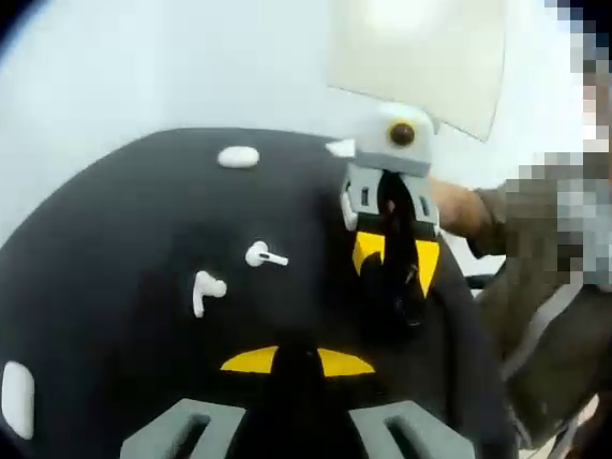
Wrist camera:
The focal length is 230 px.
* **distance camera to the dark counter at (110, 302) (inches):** 4.5
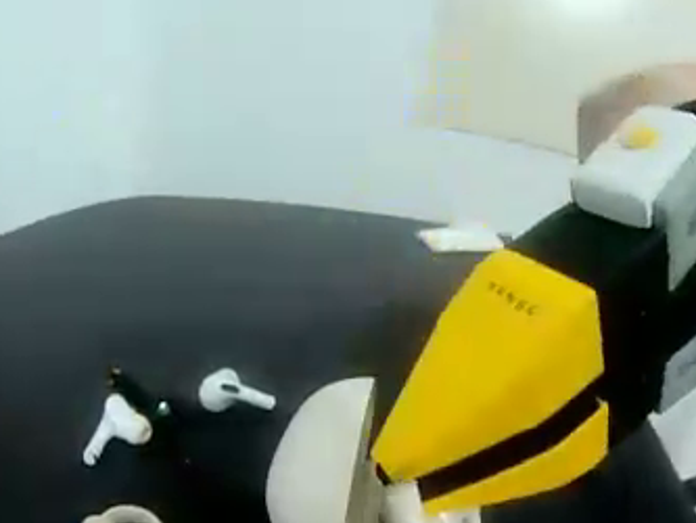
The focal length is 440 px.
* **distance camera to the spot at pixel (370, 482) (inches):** 3.5
